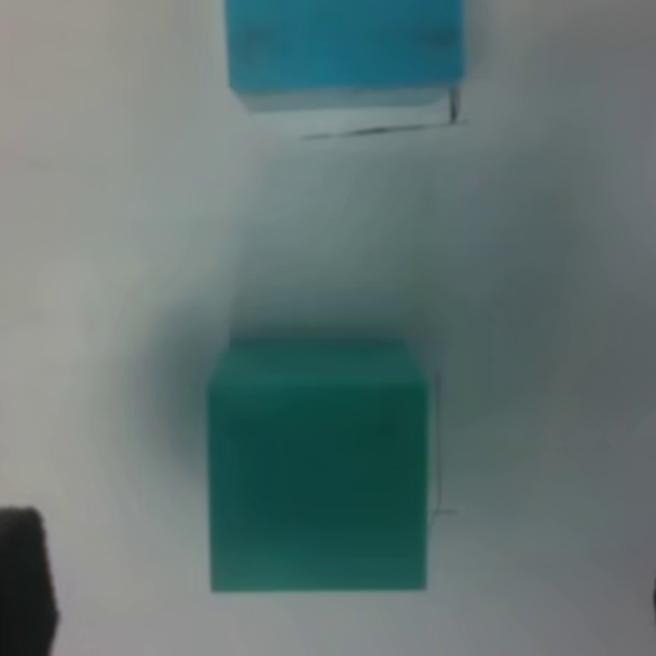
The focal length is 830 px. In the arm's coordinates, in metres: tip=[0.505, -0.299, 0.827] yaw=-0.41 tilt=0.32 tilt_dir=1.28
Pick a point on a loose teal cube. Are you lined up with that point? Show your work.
Loose teal cube: at (317, 466)
Spot straight below the gripper: (334, 484)
Offset right in the picture ≈ -0.003 m
Offset up in the picture ≈ 0.003 m
Picture right, in the arm's axes = (cos(yaw), sin(yaw)) = (cos(-0.41), sin(-0.41)) = (0.917, -0.399)
Picture up, in the arm's axes = (-sin(yaw), cos(yaw)) = (0.399, 0.917)
Move = offset right × picture right + offset up × picture up = -0.003 × (0.917, -0.399) + 0.003 × (0.399, 0.917) = (-0.002, 0.004) m
Goal = tip + move = (0.505, -0.299) + (-0.002, 0.004) = (0.503, -0.295) m
Distance to move = √((-0.002)² + 0.004²) = 0.004 m
Lined up (within 0.02 m)? 0.004 < 0.02, so yes
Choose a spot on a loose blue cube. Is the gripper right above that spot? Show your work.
Loose blue cube: at (343, 47)
Spot straight below the gripper: (334, 484)
Offset right in the picture ≈ 0.001 m
Offset up in the picture ≈ 0.076 m
Picture right, in the arm's axes = (cos(yaw), sin(yaw)) = (cos(-0.41), sin(-0.41)) = (0.917, -0.399)
Picture up, in the arm's axes = (-sin(yaw), cos(yaw)) = (0.399, 0.917)
Move = offset right × picture right + offset up × picture up = 0.001 × (0.917, -0.399) + 0.076 × (0.399, 0.917) = (0.031, 0.069) m
Goal = tip + move = (0.505, -0.299) + (0.031, 0.069) = (0.536, -0.230) m
Distance to move = √(0.031² + 0.069²) = 0.076 m
Lined up (within 0.02 m)? 0.076 ≥ 0.02, so no
